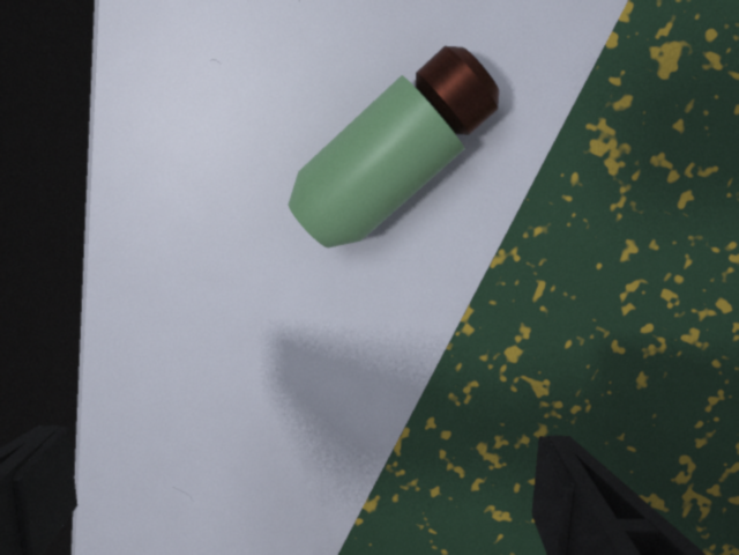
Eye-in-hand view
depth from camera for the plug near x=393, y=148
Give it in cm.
14.2 cm

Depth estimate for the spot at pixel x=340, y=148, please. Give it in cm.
14.6 cm

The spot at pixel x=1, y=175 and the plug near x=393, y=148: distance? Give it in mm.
539 mm

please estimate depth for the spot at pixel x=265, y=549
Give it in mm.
191 mm

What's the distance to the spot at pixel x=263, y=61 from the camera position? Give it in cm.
16.0 cm

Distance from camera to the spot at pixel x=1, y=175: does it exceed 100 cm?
no

